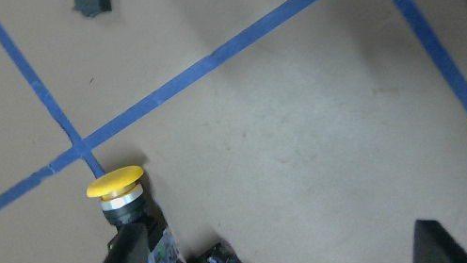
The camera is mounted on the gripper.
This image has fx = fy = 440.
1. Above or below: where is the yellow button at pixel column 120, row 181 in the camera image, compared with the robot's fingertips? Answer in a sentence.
The yellow button at pixel column 120, row 181 appears above the robot's fingertips in the camera image.
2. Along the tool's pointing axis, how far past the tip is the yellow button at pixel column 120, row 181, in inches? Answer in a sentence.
The forward distance from the fingertips along the gripper's axis to the yellow button at pixel column 120, row 181 is 4.8 in.
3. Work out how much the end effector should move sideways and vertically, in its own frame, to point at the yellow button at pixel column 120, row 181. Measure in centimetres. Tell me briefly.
You'd move 9.4 cm to the left and 2.6 cm down.
